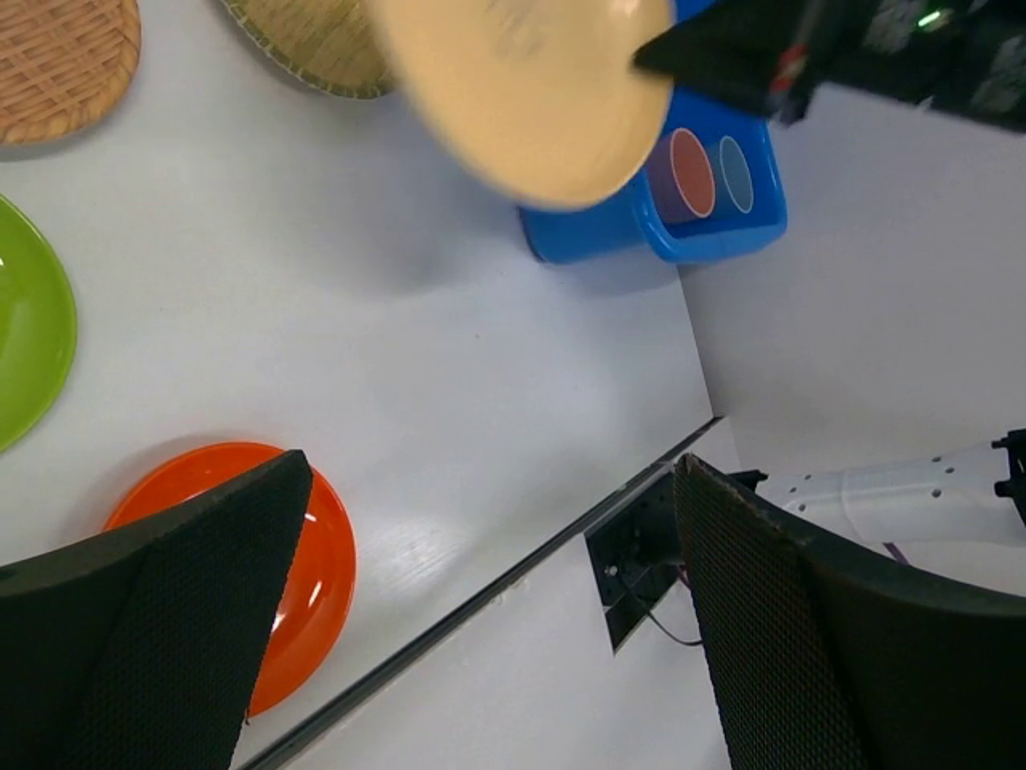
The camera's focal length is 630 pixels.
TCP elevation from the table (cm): 26.4
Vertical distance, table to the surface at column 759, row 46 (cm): 27.6
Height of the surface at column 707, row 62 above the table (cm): 25.0
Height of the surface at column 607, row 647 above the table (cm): 0.0
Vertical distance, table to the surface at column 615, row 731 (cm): 0.0
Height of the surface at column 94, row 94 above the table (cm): 2.1
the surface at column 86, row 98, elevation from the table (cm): 2.1
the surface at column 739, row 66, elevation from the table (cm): 26.5
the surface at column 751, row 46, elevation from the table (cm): 27.3
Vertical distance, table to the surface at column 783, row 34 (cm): 28.9
